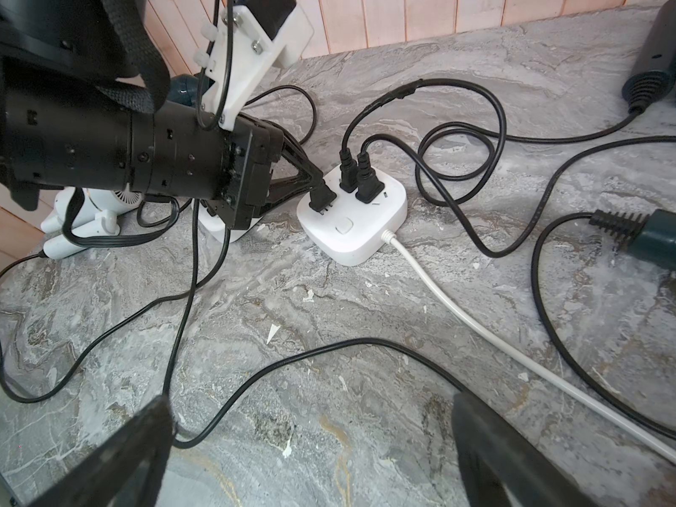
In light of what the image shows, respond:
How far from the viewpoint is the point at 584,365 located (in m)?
0.212

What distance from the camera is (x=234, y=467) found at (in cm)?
22.9

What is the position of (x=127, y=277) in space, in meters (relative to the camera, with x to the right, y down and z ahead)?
(-0.302, 0.032, 0.380)

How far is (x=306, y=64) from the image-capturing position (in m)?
0.548

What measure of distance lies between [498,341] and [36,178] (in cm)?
30.9

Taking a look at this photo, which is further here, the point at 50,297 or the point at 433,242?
the point at 50,297

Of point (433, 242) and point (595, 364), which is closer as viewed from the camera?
point (595, 364)

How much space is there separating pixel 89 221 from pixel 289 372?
16.51 inches

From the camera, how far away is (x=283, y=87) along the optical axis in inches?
20.25

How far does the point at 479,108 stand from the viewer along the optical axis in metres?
0.362

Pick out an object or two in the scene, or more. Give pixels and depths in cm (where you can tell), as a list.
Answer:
- white cord (495, 337)
- held plug (321, 196): 28.7 cm

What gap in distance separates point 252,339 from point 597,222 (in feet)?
1.031

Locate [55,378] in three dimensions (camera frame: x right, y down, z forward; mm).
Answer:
(-351, 145, 322)

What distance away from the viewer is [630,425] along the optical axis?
7.52 inches

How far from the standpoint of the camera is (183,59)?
2.221 feet

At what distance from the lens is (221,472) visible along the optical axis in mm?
229

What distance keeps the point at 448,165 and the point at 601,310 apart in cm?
18.2
